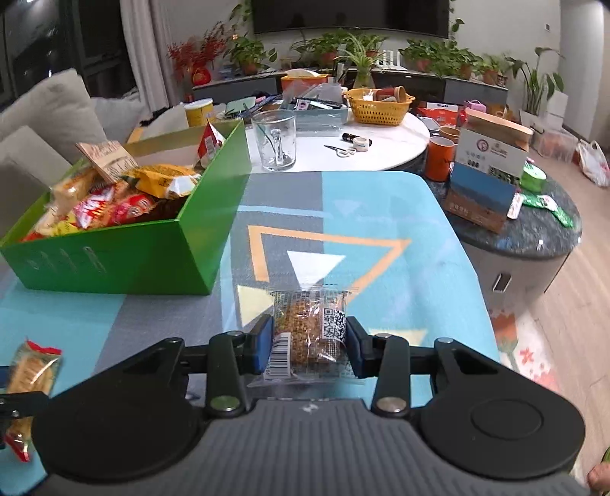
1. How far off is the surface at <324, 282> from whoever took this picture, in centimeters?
20.1 centimeters
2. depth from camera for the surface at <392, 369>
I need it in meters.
0.071 meters
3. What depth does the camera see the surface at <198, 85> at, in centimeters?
185.0 centimeters
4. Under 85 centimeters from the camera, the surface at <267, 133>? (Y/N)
Y
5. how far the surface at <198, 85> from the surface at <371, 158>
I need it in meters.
1.991 meters
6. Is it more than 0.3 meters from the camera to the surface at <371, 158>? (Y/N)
Y
